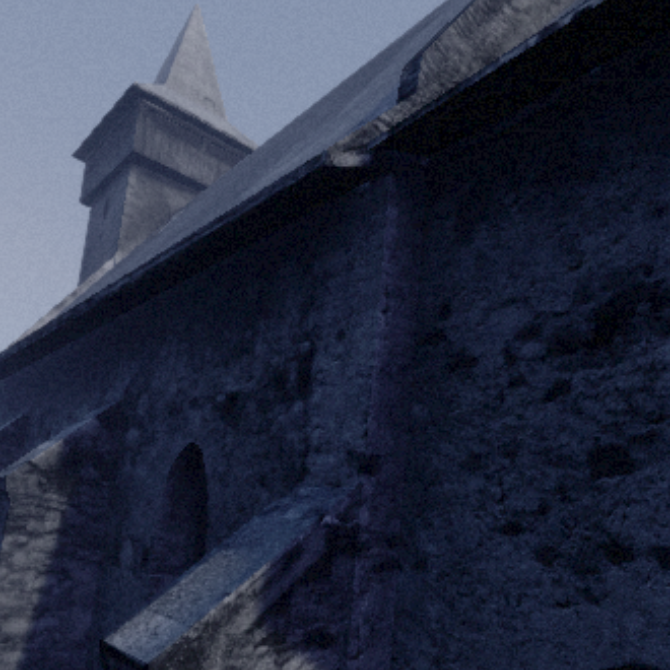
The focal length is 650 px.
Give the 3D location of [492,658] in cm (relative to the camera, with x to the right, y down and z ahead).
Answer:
(86, 177, 335)

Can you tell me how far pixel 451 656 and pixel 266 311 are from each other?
303 centimetres

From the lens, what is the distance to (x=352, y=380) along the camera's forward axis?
4341 mm

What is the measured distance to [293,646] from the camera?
3.50 m

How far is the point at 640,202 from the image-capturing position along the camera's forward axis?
3.54 m

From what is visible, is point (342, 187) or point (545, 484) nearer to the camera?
point (545, 484)

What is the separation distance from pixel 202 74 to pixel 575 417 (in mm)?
19777

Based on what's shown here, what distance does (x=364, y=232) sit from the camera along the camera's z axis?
4676 mm

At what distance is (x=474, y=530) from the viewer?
145 inches

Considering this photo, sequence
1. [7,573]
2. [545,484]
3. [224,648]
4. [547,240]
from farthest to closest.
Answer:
[7,573] → [547,240] → [545,484] → [224,648]

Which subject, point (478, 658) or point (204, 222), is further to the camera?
point (204, 222)

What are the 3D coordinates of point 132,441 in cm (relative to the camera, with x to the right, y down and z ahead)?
(-225, 119, 697)

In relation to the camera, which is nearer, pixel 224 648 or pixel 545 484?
pixel 224 648

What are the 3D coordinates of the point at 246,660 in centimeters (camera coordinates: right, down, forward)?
(-49, 179, 329)

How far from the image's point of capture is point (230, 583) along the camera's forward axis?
11.3 feet

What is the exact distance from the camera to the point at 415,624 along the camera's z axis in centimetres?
381

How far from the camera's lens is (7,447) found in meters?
10.4

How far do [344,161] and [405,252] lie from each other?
712 mm

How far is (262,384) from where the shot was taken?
17.0 feet

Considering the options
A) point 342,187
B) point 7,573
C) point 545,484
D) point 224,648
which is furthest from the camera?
point 7,573

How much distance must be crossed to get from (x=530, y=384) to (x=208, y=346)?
10.9ft

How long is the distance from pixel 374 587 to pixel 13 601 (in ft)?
14.9

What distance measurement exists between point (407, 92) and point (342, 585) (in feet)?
11.4
